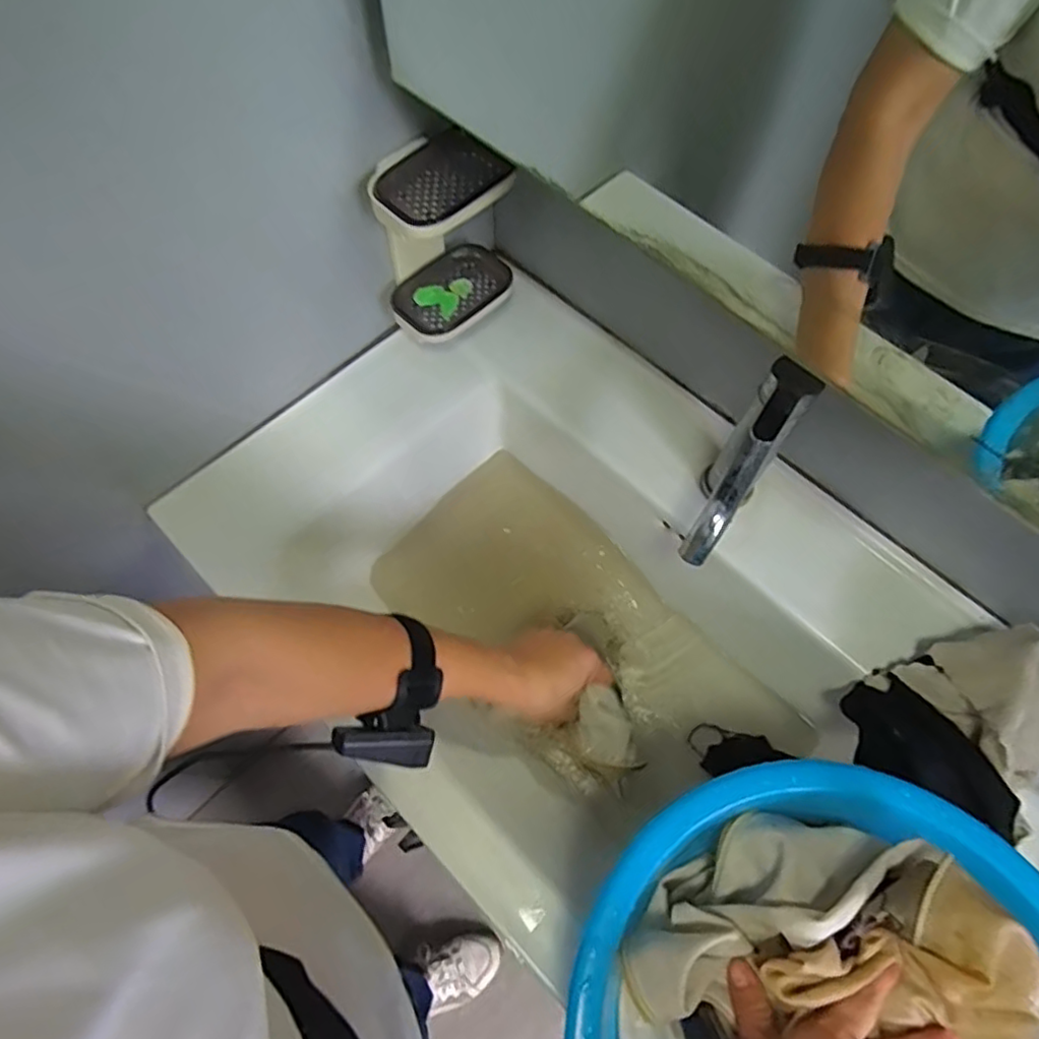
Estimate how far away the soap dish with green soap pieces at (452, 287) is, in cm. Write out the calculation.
Endpoints: (403, 329), (502, 257)
Actual size ≈ 13.1 cm
Size in the image = √((502 − 403)² + (329 − 257)²) = 122 px
Focal length ≈ 640 px
Distance from the camera = focal length × actual size / size in the image = 640 × 13.1 / 122 = 68.7 cm
